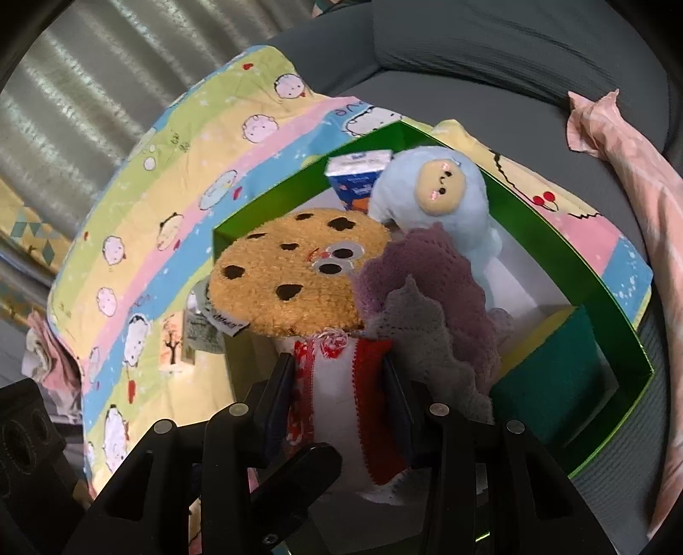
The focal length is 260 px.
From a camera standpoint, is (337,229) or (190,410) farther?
(190,410)

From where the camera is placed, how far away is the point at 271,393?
0.282 ft

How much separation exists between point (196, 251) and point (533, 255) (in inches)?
16.87

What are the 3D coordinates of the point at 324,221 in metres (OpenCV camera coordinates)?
(-0.011, -0.050, 0.183)

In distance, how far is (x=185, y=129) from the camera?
0.423 m

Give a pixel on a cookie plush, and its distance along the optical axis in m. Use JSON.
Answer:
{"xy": [295, 273], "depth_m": 0.140}

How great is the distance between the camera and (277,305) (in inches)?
4.94

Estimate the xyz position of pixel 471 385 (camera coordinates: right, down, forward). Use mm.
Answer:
(50, 35, 88)

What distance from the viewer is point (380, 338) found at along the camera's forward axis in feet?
0.361

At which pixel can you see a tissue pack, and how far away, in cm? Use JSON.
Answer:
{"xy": [359, 171], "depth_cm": 17.8}

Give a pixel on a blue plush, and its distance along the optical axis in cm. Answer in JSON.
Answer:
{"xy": [440, 192], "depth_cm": 11.6}

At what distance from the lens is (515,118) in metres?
0.262

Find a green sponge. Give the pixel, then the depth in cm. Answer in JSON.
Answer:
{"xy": [555, 376], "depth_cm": 9.3}

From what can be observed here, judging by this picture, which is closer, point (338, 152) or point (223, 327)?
point (223, 327)

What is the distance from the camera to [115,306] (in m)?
0.489

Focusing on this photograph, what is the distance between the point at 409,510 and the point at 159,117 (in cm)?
84.7

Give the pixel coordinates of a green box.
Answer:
[606, 299]

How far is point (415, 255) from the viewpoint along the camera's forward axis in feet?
0.377

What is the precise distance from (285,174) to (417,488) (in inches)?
14.91

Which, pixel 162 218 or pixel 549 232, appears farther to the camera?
pixel 162 218

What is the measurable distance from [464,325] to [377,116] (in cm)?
39.5

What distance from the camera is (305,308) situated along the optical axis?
124 millimetres
